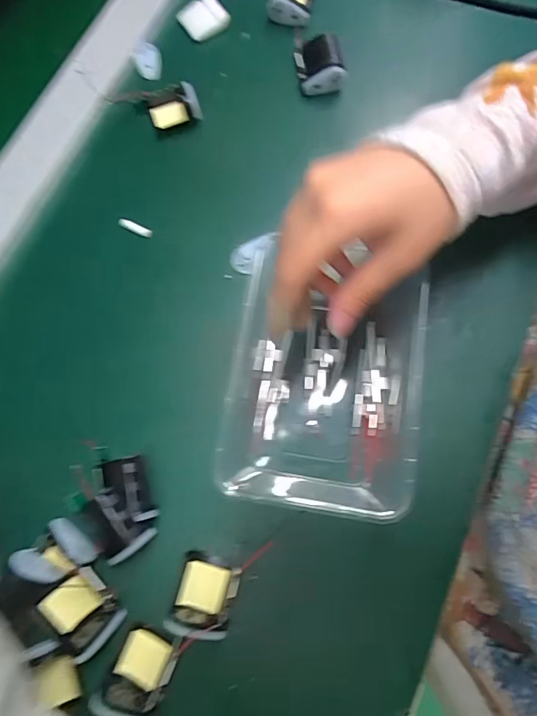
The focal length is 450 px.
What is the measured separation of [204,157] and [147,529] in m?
0.30

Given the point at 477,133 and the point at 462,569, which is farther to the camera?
the point at 462,569

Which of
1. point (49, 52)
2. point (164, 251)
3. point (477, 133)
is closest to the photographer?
point (477, 133)

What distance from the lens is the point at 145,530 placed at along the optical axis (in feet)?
0.95

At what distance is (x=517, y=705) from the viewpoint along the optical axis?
0.22 meters

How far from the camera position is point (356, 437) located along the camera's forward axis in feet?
1.02

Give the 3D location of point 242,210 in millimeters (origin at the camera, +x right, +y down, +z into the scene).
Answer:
(-23, -131, 384)

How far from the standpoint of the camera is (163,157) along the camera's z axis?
0.37 metres

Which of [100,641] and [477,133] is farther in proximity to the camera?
[100,641]

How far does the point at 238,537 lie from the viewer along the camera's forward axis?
305 mm

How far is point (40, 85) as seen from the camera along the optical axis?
0.81 meters

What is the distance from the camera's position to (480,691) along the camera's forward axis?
240 millimetres

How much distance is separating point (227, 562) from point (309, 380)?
0.13m

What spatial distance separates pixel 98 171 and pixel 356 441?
0.964 feet

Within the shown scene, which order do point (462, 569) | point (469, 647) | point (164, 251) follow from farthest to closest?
point (164, 251), point (462, 569), point (469, 647)

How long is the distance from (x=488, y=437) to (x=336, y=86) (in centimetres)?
31.0

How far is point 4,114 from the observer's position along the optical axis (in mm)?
829

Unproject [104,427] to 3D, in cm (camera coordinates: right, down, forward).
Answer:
(-11.6, 4.7, 32.3)

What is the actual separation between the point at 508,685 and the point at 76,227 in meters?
0.40

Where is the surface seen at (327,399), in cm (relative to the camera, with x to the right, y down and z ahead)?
(4.2, 2.7, 31.4)

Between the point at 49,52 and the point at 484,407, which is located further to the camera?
the point at 49,52

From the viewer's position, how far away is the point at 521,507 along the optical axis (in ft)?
0.80

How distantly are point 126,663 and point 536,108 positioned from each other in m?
0.39
